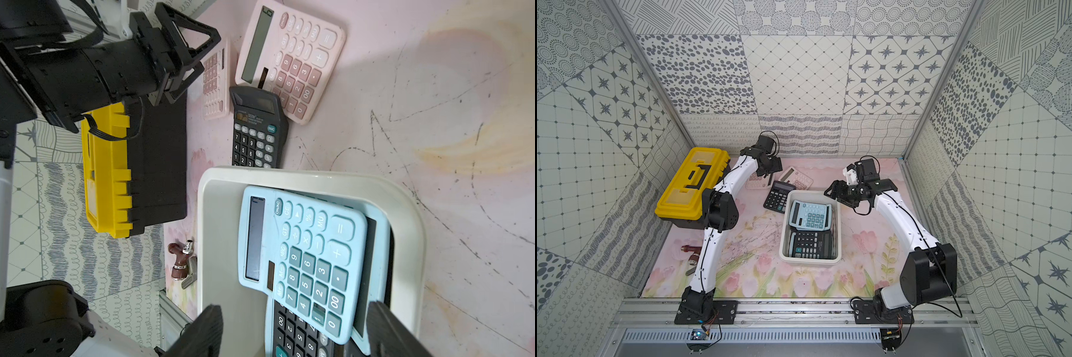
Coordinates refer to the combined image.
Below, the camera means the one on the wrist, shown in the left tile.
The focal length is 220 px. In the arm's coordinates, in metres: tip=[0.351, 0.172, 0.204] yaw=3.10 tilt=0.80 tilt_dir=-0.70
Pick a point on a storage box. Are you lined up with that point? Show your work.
Storage box: pixel (412, 217)
Where the gripper would land if it went straight down: (374, 258)
Gap right in the image ≈ 0.037 m
Gap up in the image ≈ 0.040 m
Image right, in the arm's axes = (cos(yaw), sin(yaw)) = (cos(3.10), sin(3.10)) = (-0.999, 0.042)
Image up, in the arm's axes = (-sin(yaw), cos(yaw)) = (-0.042, -0.999)
Move = gap right × image right + gap up × image up = 0.037 × (-0.999, 0.042) + 0.040 × (-0.042, -0.999) = (-0.039, -0.038) m
New position = tip + move = (0.351, 0.172) + (-0.039, -0.038) = (0.312, 0.134) m
Length of the move = √((-0.039)² + (-0.038)²) = 0.054 m
Lined up (within 0.02 m)? 0.054 ≥ 0.02, so no
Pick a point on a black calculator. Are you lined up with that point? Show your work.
Black calculator: pixel (254, 135)
Where the gripper would land if it went straight down: (374, 258)
Gap right in the image ≈ -0.217 m
Gap up in the image ≈ 0.132 m
Image right, in the arm's axes = (cos(yaw), sin(yaw)) = (cos(3.10), sin(3.10)) = (-0.999, 0.042)
Image up, in the arm's axes = (-sin(yaw), cos(yaw)) = (-0.042, -0.999)
Move = gap right × image right + gap up × image up = -0.217 × (-0.999, 0.042) + 0.132 × (-0.042, -0.999) = (0.211, -0.141) m
New position = tip + move = (0.351, 0.172) + (0.211, -0.141) = (0.562, 0.031) m
Length of the move = √(0.211² + (-0.141)²) = 0.254 m
Lined up (within 0.02 m)? 0.254 ≥ 0.02, so no
